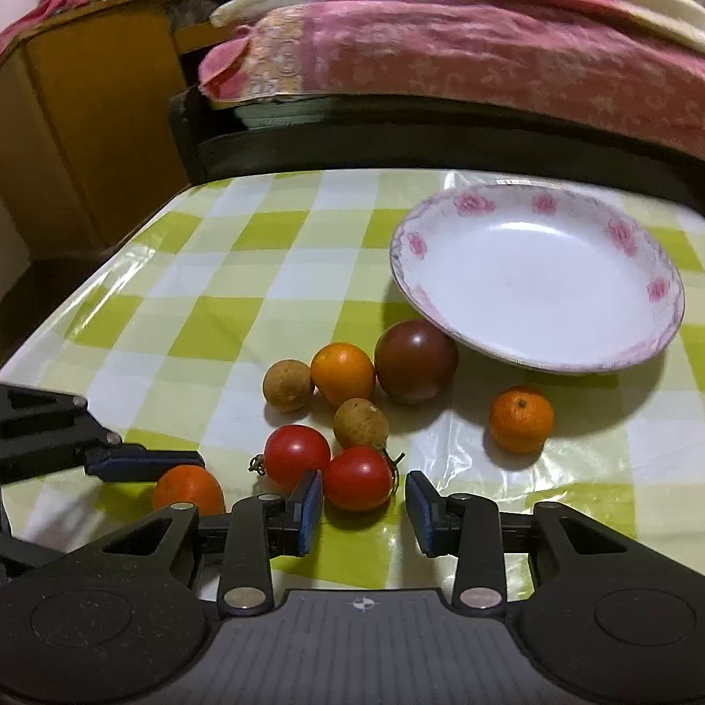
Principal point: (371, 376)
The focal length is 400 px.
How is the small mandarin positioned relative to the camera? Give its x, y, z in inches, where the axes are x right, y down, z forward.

[2.6, 0.6, 6.4]

